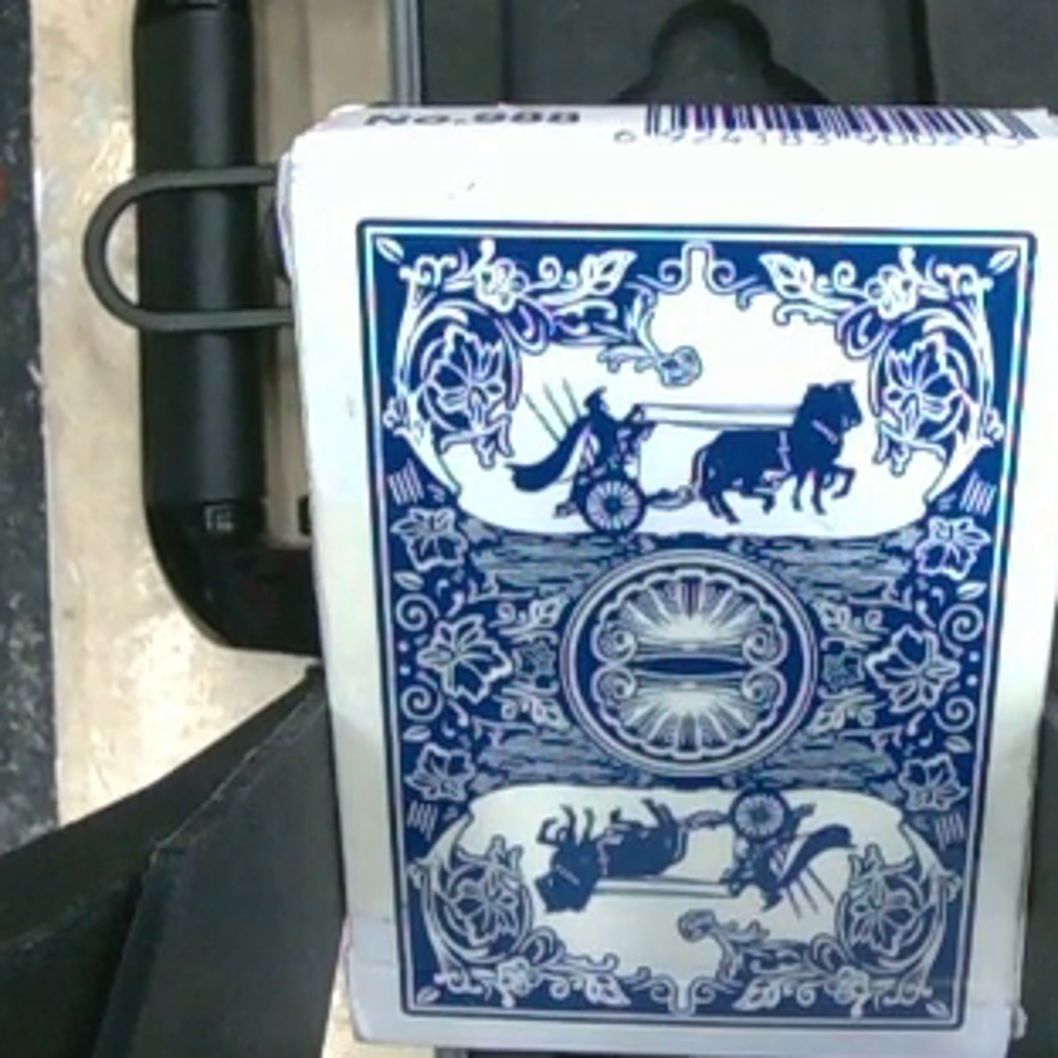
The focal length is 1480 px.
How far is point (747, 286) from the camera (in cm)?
11.8
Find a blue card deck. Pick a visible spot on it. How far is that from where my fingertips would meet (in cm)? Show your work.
Where the fingertips would meet: pixel (691, 691), depth ≈ 14.6 cm
Blue card deck: pixel (693, 334), depth ≈ 11.9 cm
Ahead = object depth - fingertip depth = 11.9 - 14.6 = -2.7 cm
Right of the fingertips ≈ 0.1 cm
Down from the fingertips ≈ -3.5 cm
Straight-line distance = √(ahead² + right² + down²) = √((-2.7)² + 0.1² + (-3.5)²) = 4.4 cm
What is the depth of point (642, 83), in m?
0.25
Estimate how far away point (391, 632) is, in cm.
12.7
